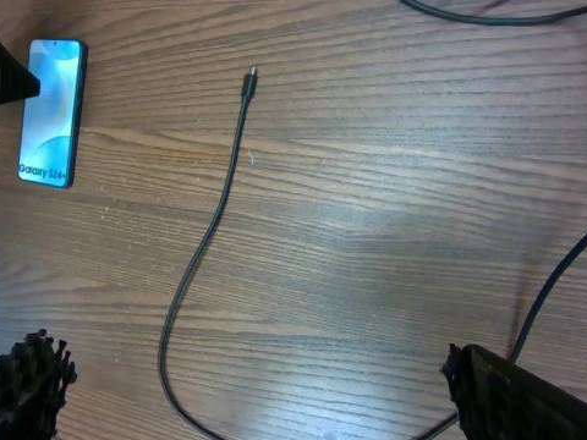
To bring the tool in line with the phone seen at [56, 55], nudge it left.
Counting only the direction the gripper points, the phone is ahead of the jaw tips by 15 inches.
